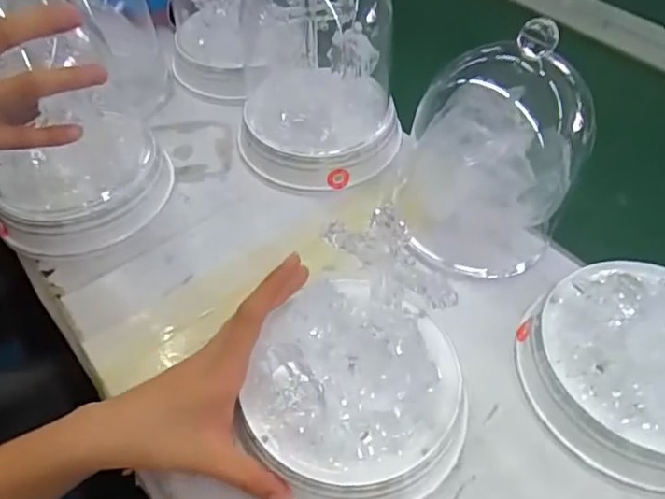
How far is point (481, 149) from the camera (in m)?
0.368
